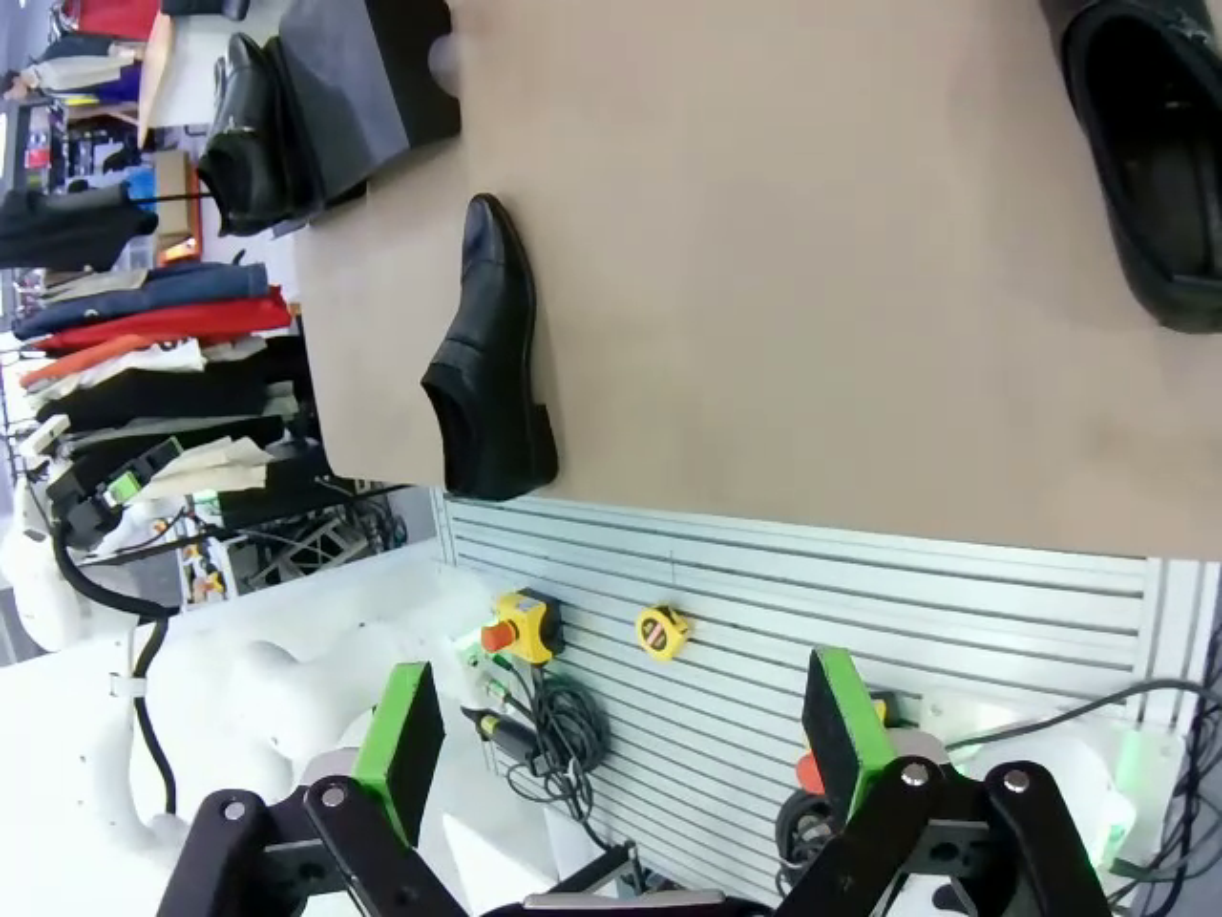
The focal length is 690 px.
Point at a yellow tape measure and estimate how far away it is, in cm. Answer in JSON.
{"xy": [659, 625], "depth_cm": 75.4}
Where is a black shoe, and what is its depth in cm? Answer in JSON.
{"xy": [499, 440], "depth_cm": 57.7}
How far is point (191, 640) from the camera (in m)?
1.620
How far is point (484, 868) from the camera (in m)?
1.144
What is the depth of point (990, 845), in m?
0.085
